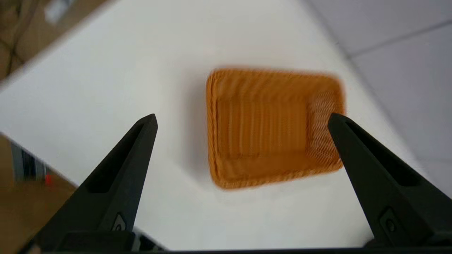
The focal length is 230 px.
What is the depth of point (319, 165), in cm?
46.3
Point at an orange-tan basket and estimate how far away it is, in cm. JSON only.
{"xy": [271, 127], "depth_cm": 50.9}
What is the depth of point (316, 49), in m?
0.570
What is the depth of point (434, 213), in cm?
6.6
